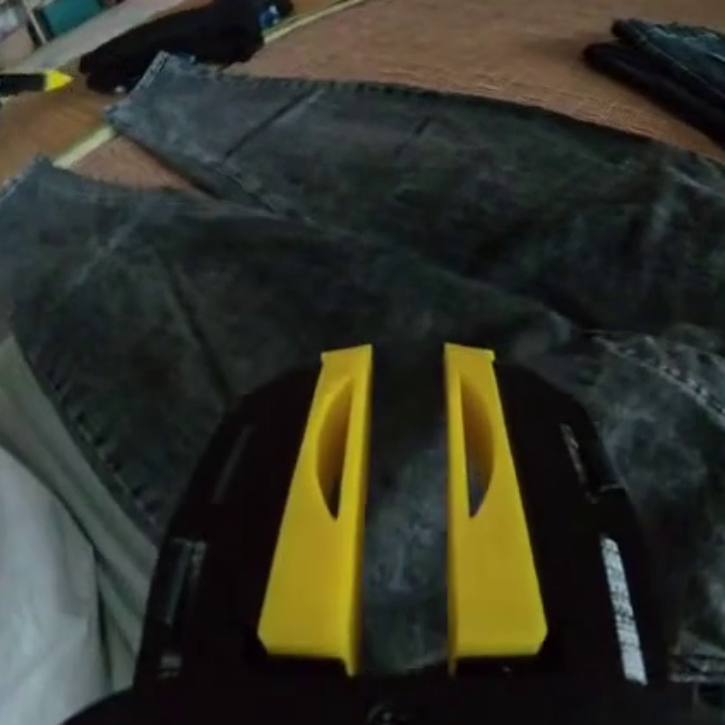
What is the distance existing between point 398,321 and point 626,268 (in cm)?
20.8

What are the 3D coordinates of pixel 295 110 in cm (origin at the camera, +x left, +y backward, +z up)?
(11.0, -69.3, 38.6)

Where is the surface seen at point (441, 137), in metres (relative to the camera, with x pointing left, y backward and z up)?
(-0.094, -0.560, 0.278)

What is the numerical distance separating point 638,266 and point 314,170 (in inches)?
15.58

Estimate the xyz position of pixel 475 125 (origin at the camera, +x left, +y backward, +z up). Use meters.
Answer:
(-0.139, -0.562, 0.299)

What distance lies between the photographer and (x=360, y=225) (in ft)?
1.624

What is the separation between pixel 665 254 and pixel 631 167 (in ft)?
0.442

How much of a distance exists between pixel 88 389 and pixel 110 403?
45mm

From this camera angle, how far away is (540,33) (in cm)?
75.3

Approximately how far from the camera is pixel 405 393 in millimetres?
340

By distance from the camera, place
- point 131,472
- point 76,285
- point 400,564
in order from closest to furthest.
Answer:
point 400,564 < point 131,472 < point 76,285

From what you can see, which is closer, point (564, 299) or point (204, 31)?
point (564, 299)

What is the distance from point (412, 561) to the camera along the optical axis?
281mm

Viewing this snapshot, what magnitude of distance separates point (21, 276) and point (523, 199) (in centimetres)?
72.1

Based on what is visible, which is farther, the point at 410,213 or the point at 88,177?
the point at 88,177

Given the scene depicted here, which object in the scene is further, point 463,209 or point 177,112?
point 177,112

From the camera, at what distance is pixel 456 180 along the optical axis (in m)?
0.504

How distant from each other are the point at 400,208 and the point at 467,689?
0.492 metres

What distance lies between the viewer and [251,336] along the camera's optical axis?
1.449 feet

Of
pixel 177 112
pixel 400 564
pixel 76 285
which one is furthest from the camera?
pixel 177 112

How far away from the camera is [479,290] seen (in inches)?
14.45

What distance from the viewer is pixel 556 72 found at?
63.8 centimetres

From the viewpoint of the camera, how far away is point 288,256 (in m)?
0.463
